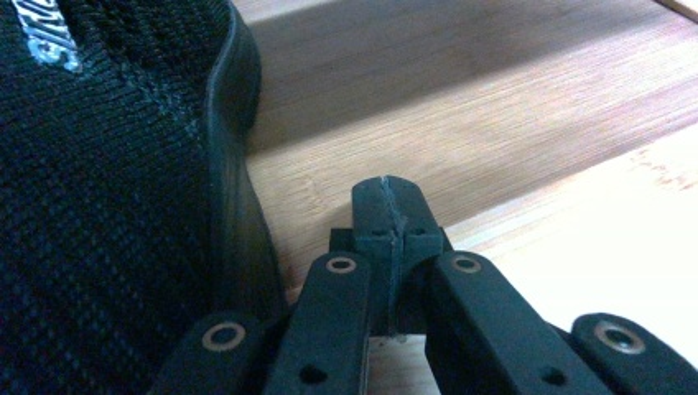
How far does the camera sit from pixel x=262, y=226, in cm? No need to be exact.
It's about 10 cm away.
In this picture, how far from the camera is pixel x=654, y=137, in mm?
Roughly 131 mm from the viewpoint.
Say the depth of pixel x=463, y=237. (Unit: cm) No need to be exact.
About 11 cm from the camera.
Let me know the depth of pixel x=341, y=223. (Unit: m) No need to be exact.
Its depth is about 0.12 m.
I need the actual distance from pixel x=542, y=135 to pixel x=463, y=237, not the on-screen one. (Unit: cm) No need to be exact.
The distance is about 6 cm.
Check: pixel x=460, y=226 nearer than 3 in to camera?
no
